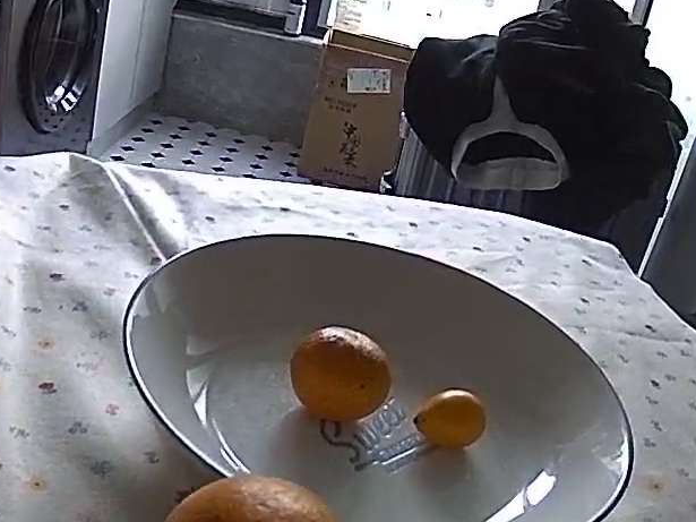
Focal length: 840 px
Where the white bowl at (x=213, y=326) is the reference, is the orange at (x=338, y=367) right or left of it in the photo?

Right.

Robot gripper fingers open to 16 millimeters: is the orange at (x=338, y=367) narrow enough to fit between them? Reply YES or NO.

NO.

